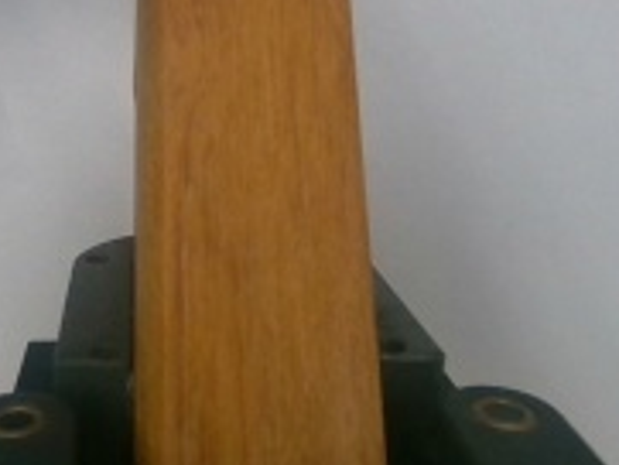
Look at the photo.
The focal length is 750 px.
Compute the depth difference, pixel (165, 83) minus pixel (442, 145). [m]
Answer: -0.173
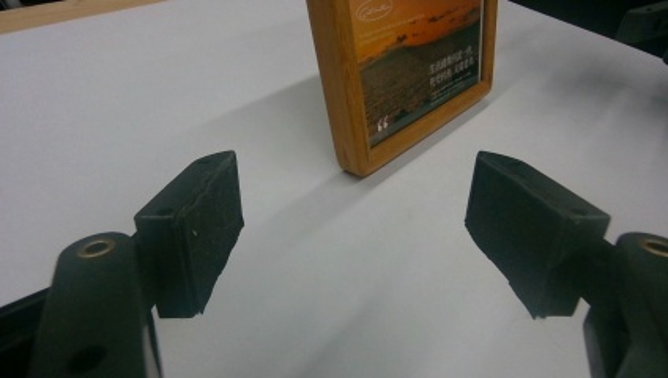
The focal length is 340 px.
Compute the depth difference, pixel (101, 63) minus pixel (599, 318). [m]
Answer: 0.202
